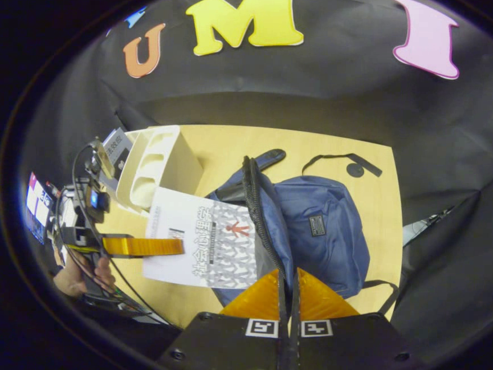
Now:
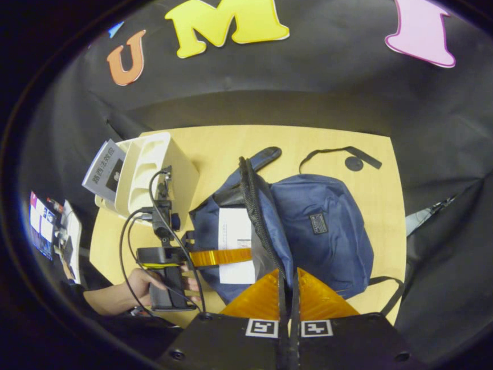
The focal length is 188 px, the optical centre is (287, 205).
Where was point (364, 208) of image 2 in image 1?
[363, 213]
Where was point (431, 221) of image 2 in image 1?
[427, 233]
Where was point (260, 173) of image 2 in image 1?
[264, 172]
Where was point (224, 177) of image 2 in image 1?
[227, 174]
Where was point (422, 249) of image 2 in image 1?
[416, 260]
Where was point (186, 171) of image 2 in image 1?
[191, 166]
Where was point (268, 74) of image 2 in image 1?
[280, 78]
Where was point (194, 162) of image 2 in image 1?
[199, 158]
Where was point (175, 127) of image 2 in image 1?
[182, 123]
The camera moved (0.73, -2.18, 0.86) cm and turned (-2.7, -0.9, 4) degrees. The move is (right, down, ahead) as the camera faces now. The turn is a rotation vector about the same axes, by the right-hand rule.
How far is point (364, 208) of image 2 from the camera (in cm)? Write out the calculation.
In image 1: (363, 213)
Lens distortion: small
Without the rotation = (363, 213) rotated by (2.7, 0.9, -4) degrees = (367, 199)
Parallax in y = 199 - 208 = -9 px, too small to triangulate
Depth ~ 47.3 cm
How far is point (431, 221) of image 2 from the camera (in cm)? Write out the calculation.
In image 1: (427, 233)
Lens distortion: too large to triangulate
Depth ~ 80.3 cm
